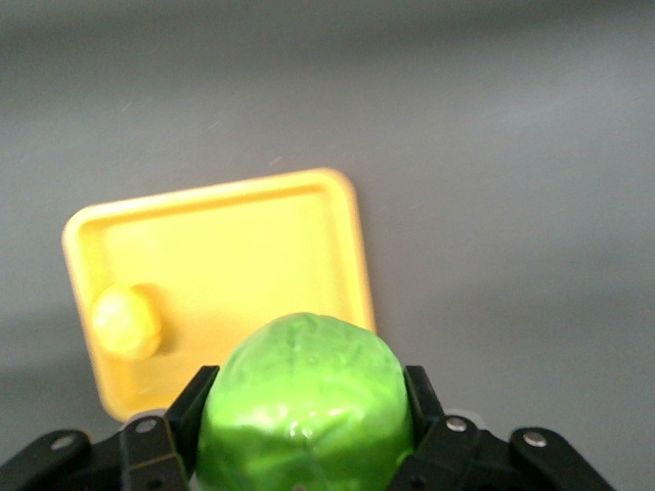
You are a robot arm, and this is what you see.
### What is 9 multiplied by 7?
It is 63.

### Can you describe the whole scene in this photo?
A black gripper holds a shiny, rounded green object at the bottom of the view. Behind it, a yellow tray with rounded corners rests on a plain grey surface. A small, rounded yellow object sits on the tray.

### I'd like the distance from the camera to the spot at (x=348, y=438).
I'd say 108mm.

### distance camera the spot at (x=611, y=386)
Approximately 486mm.

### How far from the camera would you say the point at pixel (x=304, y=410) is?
Roughly 109mm from the viewpoint.

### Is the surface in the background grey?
Yes, it is grey.

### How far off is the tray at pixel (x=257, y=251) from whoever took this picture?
The tray at pixel (x=257, y=251) sits about 470mm away.

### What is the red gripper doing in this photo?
The gripper is black, not red, and it is holding a rounded object.

